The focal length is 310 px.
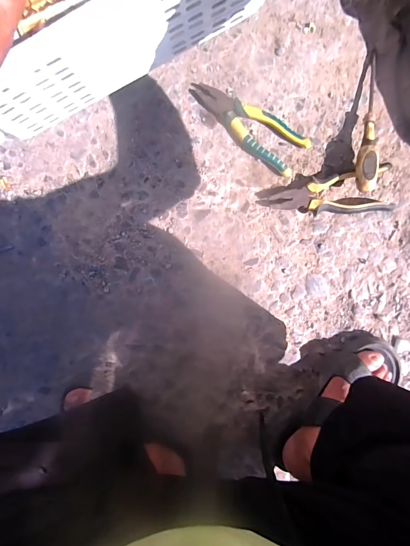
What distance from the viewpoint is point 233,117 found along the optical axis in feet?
1.604

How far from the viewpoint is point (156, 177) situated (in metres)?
0.529

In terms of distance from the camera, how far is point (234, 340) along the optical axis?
0.559 metres

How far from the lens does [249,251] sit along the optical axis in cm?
53.5

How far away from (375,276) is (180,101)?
441 mm

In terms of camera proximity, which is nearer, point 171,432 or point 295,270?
point 295,270

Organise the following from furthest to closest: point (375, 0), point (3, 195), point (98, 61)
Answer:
point (3, 195)
point (375, 0)
point (98, 61)

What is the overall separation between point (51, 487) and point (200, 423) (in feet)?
1.172

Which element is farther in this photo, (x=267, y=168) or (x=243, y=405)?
(x=243, y=405)

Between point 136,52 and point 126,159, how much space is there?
18.2 cm

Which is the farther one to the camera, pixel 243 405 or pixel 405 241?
pixel 243 405

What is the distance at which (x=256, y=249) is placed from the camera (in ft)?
1.752

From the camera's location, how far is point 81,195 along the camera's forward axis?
0.545m

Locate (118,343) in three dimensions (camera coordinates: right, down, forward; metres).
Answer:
(-0.161, 0.130, 0.577)

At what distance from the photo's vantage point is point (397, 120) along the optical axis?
0.500 m

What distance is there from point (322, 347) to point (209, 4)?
1.720 feet

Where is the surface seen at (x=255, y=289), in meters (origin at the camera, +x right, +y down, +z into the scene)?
(0.088, 0.028, 0.545)

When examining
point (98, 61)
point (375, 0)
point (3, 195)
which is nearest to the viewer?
point (98, 61)

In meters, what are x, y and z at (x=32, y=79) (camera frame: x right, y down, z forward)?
(-0.185, -0.206, 0.332)

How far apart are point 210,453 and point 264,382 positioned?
17.2 centimetres

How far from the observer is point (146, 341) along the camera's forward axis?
0.577 m

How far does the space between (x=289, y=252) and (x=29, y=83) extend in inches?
16.75

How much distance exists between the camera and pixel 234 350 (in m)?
0.561
